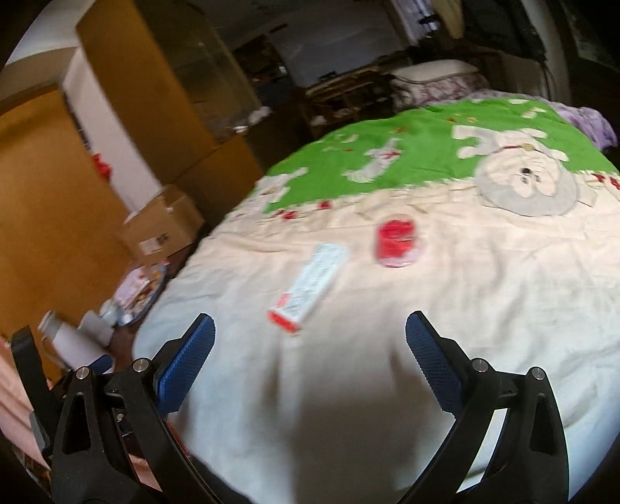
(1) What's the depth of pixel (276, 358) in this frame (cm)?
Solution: 21.6 cm or so.
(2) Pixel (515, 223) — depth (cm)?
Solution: Estimated at 18.3 cm.
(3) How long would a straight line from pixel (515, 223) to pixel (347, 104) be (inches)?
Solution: I get 71.6 in.
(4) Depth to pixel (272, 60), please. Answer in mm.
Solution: Close to 2956 mm.
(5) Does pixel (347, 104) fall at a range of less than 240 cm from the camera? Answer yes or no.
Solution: yes
